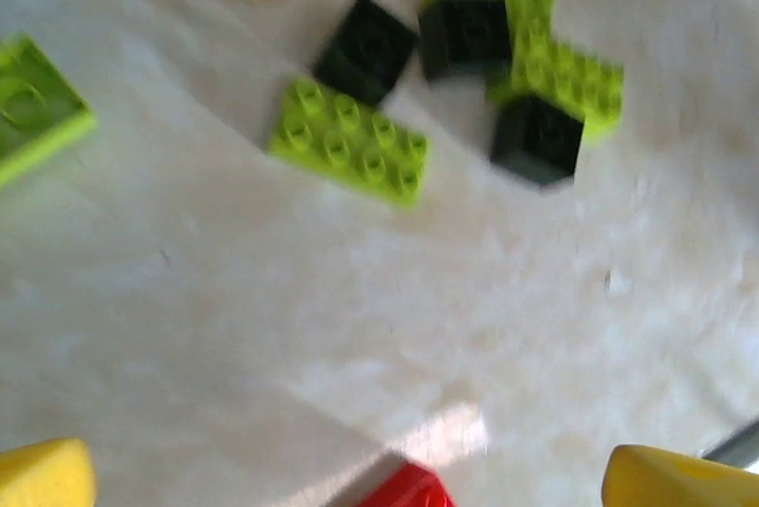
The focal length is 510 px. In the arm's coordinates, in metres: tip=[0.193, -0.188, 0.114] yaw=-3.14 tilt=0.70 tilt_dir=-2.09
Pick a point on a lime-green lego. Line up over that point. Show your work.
Lime-green lego: at (7, 108)
Where the gripper would land: (241, 410)
Gap right in the picture ≈ -0.080 m
Gap up in the picture ≈ 0.096 m
Picture right, in the arm's axes = (cos(yaw), sin(yaw)) = (cos(-3.14), sin(-3.14)) = (-1.000, -0.002)
Picture up, in the arm's axes = (-sin(yaw), cos(yaw)) = (0.002, -1.000)
Move = gap right * picture right + gap up * picture up = -0.080 * (-1.000, -0.002) + 0.096 * (0.002, -1.000) = (0.080, -0.096) m
Target = tip + move = (0.193, -0.188) + (0.080, -0.096) = (0.273, -0.284) m
Distance to move = sqrt(0.080^2 + (-0.096)^2) = 0.125 m
Lined up before moving (within 0.02 m)? 0.125 >= 0.02, so no
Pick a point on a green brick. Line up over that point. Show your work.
Green brick: at (570, 78)
Where the gripper would land: (241, 410)
Gap right in the picture ≈ 0.137 m
Gap up in the picture ≈ 0.144 m
Picture right, in the arm's axes = (cos(yaw), sin(yaw)) = (cos(-3.14), sin(-3.14)) = (-1.000, -0.002)
Picture up, in the arm's axes = (-sin(yaw), cos(yaw)) = (0.002, -1.000)
Move = gap right * picture right + gap up * picture up = 0.137 * (-1.000, -0.002) + 0.144 * (0.002, -1.000) = (-0.137, -0.144) m
Target = tip + move = (0.193, -0.188) + (-0.137, -0.144) = (0.056, -0.332) m
Distance to move = sqrt((-0.137)^2 + (-0.144)^2) = 0.199 m
Lined up before moving (within 0.02 m)? 0.199 >= 0.02, so no
